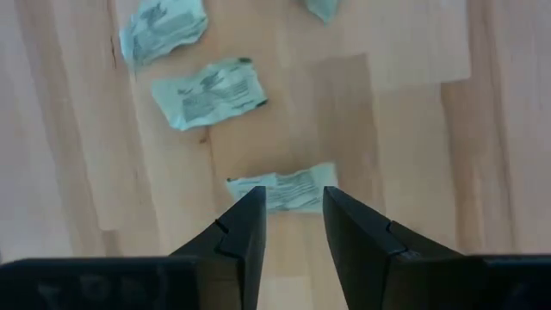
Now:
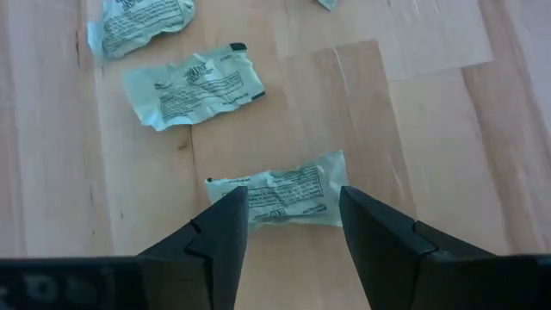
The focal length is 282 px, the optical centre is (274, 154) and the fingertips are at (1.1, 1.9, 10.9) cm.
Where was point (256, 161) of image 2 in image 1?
[260, 158]
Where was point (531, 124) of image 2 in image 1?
[494, 139]
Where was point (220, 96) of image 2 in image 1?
[230, 102]
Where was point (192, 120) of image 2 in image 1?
[208, 121]
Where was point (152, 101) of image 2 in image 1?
[176, 104]
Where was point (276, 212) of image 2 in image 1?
[280, 207]
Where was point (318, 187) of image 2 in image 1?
[312, 186]
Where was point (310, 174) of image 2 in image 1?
[306, 177]
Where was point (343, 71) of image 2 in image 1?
[334, 82]
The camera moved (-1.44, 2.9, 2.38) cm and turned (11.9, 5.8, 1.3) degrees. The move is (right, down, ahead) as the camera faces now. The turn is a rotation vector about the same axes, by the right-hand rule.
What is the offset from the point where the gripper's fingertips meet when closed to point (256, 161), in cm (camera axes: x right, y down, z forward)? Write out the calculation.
In image 1: (260, 158)
Lens distortion: small
Corrected for the turn = (260, 158) rotated by (-11.9, -5.8, -1.3) degrees = (231, 219)
Shift in y = 219 - 161 = 58 px
Pixels from centre = 219 - 154 = 65 px
Depth = (focal length * move down - pixels from centre * move ahead) / shift = (282 * 2.9 - 65 * 2.38) / 58 = (817.8 - 154.7) / 58 = 663.1 / 58 = 11.4 cm
Right of the camera = (x - centre x) * depth / focal length = (256 - 274) * 11.4 / 282 = -0.7 cm
Down from the camera = (y - centre y) * depth / focal length = (161 - 154) * 11.4 / 282 = 0.3 cm
From the fingertips = (right, down, depth) - fingertips = (-0.7, 0.3, 11.4) - (1.1, 1.9, 10.9) = (-1.8, -1.6, 0.5) cm
If I closed now, would that point be between the fingertips? maybe
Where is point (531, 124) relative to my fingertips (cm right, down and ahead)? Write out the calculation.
In image 1: (494, 139)
Lens distortion: small
Corrected for the turn = (494, 139) rotated by (-11.9, -5.8, -1.3) degrees = (453, 193)
Shift in x = 453 - 531 = -78 px
Pixels from centre = 453 - 274 = 179 px
Depth = (focal length * move right - pixels from centre * move ahead) / shift = (282 * (-1.44) - 179 * 2.38) / (-78) = (-406.08 - 426.02) / (-78) = -832.1 / (-78) = 10.7 cm
Right of the camera ~ 9.9 cm
Down from the camera ~ -1.2 cm
From the fingertips = (right, down, depth) - fingertips = (9.9, -1.2, 10.7) - (1.1, 1.9, 10.9) = (8.8, -3.1, -0.2) cm
If I closed now, would that point be between the fingertips? no
